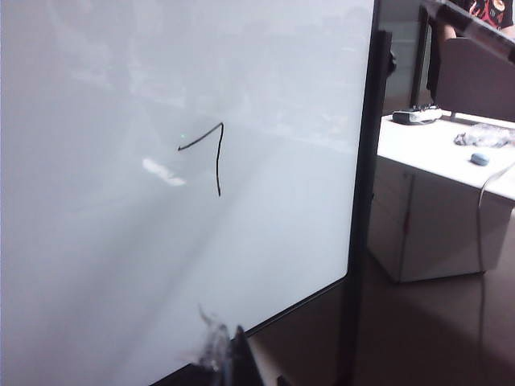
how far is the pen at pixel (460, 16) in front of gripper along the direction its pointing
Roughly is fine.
Approx. 27 centimetres.

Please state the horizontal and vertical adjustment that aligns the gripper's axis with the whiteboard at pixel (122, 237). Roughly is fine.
16 centimetres to the left, 18 centimetres down.

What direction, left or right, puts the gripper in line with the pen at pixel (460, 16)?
Right.

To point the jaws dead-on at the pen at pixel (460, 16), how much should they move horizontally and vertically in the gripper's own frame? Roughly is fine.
17 centimetres to the right, 6 centimetres up.

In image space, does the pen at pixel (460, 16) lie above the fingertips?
Yes.

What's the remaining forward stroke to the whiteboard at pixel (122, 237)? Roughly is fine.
Approx. 29 centimetres.

